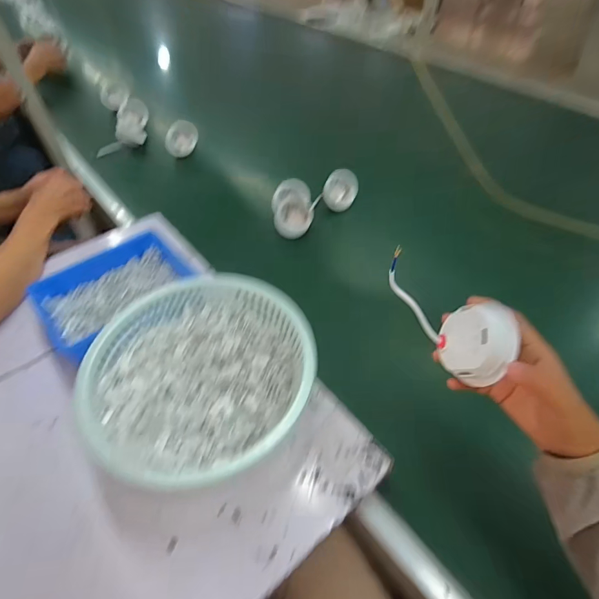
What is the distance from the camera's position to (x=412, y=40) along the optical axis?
1.74m

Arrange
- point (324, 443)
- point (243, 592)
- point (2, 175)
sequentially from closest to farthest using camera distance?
point (243, 592) → point (324, 443) → point (2, 175)

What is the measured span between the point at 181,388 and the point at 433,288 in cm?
86.8

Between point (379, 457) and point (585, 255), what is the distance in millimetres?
629

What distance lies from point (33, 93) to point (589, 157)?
1160mm

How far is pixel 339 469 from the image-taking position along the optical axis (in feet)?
1.39

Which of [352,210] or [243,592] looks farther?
[352,210]

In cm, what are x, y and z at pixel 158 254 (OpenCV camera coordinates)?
(-22.9, -7.3, 60.7)

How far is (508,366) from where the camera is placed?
0.967 feet

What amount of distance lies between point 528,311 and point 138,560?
2.990 ft

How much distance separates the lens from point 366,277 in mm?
1235

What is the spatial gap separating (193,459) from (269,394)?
4.09 inches

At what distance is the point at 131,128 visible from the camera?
104.8 centimetres

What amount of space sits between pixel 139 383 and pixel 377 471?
0.28m

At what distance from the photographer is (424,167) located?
3.632 feet

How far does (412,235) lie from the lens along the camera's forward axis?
1147mm

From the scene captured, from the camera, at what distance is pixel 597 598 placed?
12.50 inches

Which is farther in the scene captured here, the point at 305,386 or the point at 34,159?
the point at 34,159

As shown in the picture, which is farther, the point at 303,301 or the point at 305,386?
the point at 303,301

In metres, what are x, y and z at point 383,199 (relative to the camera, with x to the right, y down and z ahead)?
(0.271, -0.323, 1.200)

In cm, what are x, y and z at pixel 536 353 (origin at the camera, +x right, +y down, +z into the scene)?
(20.2, 4.6, 31.8)

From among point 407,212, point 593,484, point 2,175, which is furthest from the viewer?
point 2,175

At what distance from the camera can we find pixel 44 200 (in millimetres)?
652
